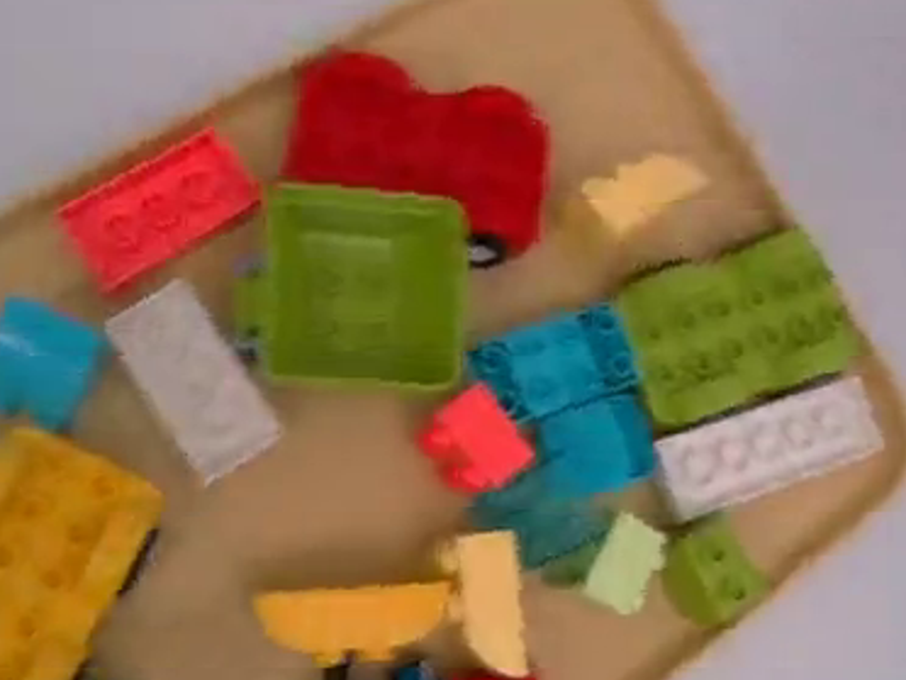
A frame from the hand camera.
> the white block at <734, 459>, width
1.2 inches
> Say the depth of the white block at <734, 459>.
14.2 inches
